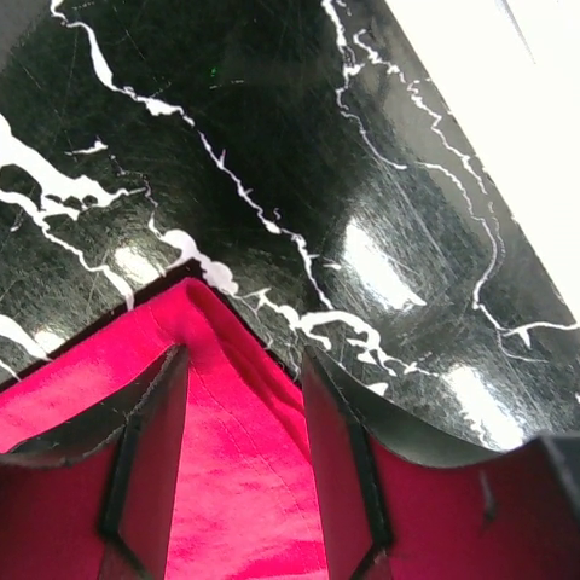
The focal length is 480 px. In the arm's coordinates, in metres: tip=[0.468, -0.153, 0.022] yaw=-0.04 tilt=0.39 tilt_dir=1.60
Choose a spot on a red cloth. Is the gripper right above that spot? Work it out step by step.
Red cloth: at (245, 522)
Where the gripper would land: (244, 343)
Gap right in the picture ~ 0.000 m
Gap up in the picture ~ -0.090 m
Picture right, in the arm's axes = (cos(yaw), sin(yaw)) = (cos(-0.04), sin(-0.04)) = (0.999, -0.040)
Picture up, in the arm's axes = (-sin(yaw), cos(yaw)) = (0.040, 0.999)
Move = gap right * picture right + gap up * picture up = 0.000 * (0.999, -0.040) + (-0.090) * (0.040, 0.999) = (-0.004, -0.090) m
New position = tip + move = (0.468, -0.153) + (-0.004, -0.090) = (0.464, -0.243) m
Length of the move = sqrt((-0.004)**2 + (-0.090)**2) = 0.090 m
Lined up (within 0.02 m)? 0.090 >= 0.02, so no
